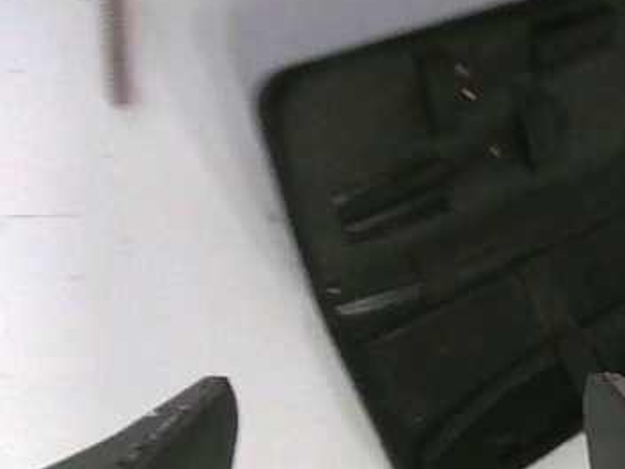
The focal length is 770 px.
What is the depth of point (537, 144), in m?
0.385
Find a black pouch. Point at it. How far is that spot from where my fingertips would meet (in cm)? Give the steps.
Where the fingertips would meet: pixel (409, 399), depth ≈ 14.9 cm
Black pouch: pixel (494, 230), depth ≈ 37.9 cm
Forward = object depth − fingertip depth = 37.9 − 14.9 = 23.0 cm
Right of the fingertips ≈ 4.0 cm
Down from the fingertips ≈ -5.4 cm
Straight-line distance = √(forward² + right² + down²) = √(23.0² + 4.0² + (-5.4)²) = 24.0 cm
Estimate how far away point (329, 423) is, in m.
0.342
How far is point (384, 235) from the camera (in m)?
0.353
